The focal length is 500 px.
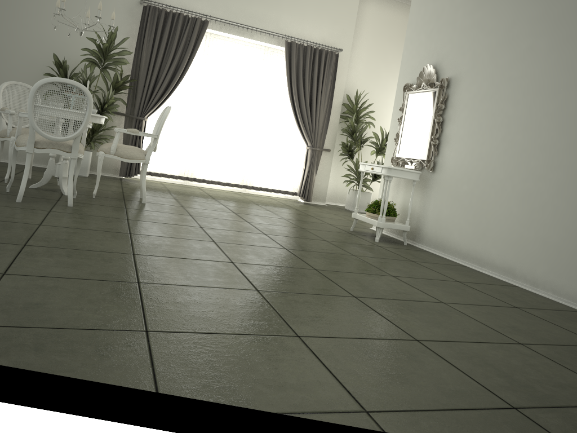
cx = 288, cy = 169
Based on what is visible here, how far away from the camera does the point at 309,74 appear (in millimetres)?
8205

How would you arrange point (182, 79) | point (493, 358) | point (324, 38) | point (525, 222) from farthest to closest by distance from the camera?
1. point (324, 38)
2. point (182, 79)
3. point (525, 222)
4. point (493, 358)

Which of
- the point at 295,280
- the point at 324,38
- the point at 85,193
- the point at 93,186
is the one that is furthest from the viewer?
the point at 324,38

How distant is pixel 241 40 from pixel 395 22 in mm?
3102

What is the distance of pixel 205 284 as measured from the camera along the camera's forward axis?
102 inches

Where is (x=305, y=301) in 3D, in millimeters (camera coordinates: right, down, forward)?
(87, 687, 2591)

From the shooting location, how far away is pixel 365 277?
340 cm

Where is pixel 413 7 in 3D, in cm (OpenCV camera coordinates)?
(155, -201, 618)

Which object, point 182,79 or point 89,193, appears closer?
point 89,193

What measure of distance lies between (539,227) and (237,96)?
16.9 feet

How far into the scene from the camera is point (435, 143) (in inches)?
207

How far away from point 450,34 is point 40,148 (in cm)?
422

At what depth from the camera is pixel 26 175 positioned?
4.11 meters

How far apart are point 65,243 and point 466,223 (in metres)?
3.50

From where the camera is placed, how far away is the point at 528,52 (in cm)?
431

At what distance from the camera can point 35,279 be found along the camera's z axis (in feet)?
7.32

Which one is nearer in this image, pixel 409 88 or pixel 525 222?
pixel 525 222

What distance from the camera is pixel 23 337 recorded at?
1.63 metres

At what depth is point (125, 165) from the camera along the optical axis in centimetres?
733

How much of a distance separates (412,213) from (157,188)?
11.5ft

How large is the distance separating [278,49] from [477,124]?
13.9 feet

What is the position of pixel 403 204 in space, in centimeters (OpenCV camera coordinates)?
(133, 40, 575)

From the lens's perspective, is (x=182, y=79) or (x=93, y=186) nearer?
(x=93, y=186)
